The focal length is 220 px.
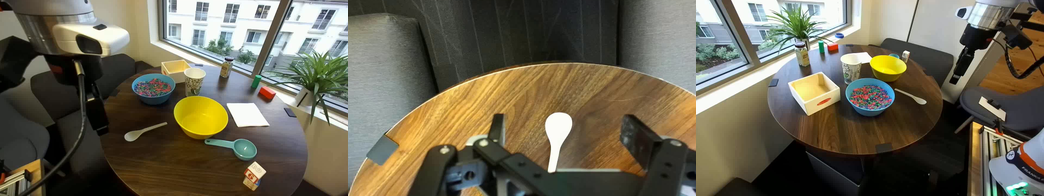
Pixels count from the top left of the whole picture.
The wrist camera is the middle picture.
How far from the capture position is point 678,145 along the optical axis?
11.3 centimetres

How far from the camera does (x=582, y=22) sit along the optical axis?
47.76 inches

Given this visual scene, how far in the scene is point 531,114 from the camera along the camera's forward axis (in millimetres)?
317

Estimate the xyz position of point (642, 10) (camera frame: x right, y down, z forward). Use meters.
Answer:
(0.513, -0.372, 0.929)

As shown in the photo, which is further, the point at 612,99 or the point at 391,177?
the point at 391,177

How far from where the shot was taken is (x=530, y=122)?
0.321 m

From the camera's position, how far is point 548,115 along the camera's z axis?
317mm

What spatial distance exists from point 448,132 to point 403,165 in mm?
95

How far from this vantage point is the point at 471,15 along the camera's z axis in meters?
1.203

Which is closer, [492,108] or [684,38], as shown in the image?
[492,108]

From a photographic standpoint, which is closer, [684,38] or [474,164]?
[474,164]

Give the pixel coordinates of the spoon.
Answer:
(558, 125)

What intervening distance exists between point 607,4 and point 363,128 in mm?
1385

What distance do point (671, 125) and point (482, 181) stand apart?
31.6 cm

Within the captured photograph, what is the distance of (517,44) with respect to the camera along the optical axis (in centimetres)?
125.3

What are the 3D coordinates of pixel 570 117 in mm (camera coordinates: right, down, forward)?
(71, 28, 317)

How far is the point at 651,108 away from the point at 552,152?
0.156 metres

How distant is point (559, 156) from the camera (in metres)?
0.338
